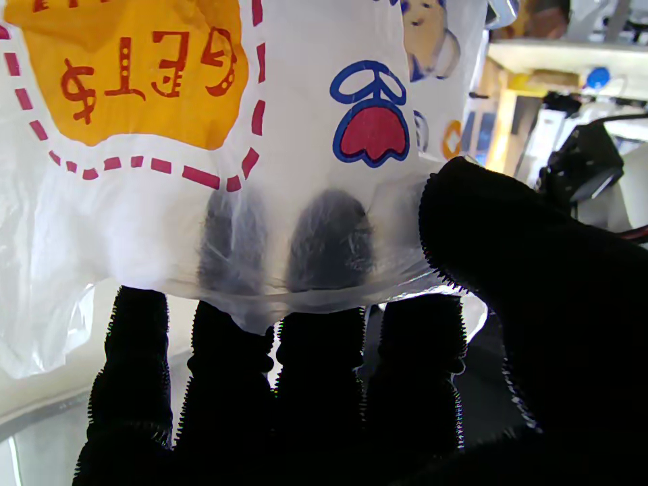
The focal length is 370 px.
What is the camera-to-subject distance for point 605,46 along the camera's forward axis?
1.39m

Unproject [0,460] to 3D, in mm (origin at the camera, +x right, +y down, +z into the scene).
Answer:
(-364, 245, 400)

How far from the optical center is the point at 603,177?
255 mm

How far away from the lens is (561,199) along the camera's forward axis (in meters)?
0.28

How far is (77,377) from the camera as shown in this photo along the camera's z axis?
16.71 inches

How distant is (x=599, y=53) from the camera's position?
1.45 meters

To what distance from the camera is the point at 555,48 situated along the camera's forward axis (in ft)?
4.95

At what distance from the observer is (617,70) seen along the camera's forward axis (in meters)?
1.64

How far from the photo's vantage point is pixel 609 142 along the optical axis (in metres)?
0.25

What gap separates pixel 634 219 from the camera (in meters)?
0.27

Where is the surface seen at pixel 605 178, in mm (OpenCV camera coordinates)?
(193, -44, 256)
